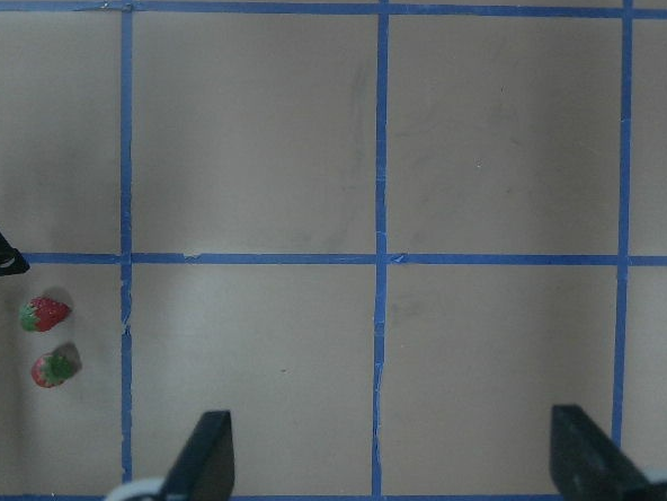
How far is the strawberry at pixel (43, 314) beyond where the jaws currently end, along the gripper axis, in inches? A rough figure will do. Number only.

12

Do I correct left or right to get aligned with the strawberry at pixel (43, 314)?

left

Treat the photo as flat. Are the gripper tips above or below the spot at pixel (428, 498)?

above

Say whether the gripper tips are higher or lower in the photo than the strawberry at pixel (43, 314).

lower

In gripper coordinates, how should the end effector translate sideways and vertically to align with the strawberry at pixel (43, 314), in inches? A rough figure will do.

left: 12 and down: 2

